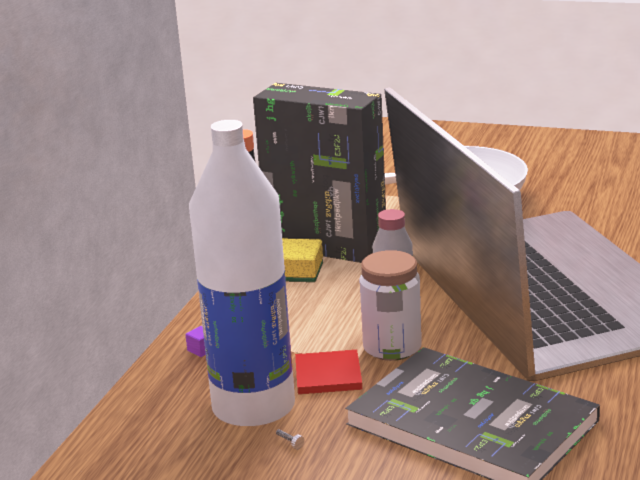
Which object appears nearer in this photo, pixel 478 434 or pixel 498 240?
pixel 478 434

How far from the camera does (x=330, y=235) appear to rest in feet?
5.26

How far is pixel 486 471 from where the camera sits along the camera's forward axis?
3.864ft

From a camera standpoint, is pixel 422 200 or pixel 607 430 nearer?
pixel 607 430

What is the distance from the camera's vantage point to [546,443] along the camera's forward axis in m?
1.19

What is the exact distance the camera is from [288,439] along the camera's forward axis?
1243mm

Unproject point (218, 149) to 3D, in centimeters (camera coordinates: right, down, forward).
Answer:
(-9.6, -8.6, 118.4)

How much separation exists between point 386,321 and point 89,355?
2.477 feet

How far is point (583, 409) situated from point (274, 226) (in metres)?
0.35

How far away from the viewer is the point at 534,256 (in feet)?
5.12

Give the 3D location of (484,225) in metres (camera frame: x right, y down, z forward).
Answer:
(0.173, -0.015, 1.321)

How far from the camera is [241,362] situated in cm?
124.9

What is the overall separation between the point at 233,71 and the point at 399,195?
12.120 ft

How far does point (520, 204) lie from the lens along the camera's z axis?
48.35 inches

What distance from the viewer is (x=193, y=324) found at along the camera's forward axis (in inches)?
58.33

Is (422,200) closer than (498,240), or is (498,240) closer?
(498,240)

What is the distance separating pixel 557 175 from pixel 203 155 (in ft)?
8.70

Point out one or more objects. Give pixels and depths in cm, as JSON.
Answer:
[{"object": "tile", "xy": [328, 372], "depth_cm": 134.9}, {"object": "bolt", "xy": [294, 440], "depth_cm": 123.3}]
